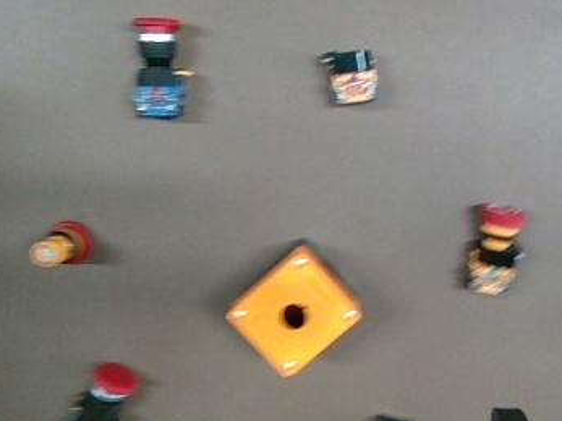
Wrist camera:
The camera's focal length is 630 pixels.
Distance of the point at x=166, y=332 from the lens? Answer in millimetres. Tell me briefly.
Roughly 577 millimetres from the viewpoint.

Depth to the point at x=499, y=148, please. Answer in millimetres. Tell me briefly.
525 millimetres from the camera.

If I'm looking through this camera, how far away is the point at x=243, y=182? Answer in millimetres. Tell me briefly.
That's 548 millimetres.

